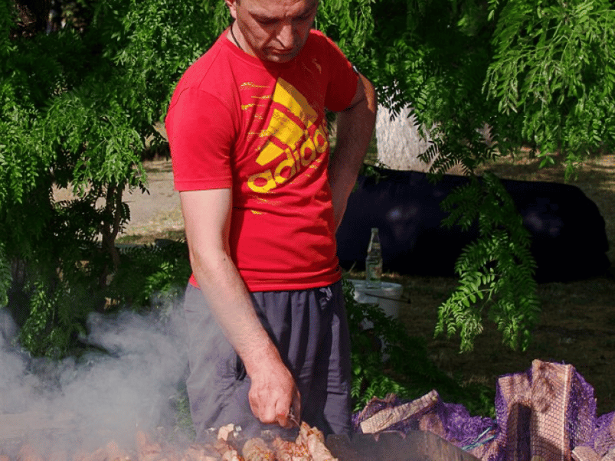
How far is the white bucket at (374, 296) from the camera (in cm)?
629.3
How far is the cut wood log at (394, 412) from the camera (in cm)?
409.0
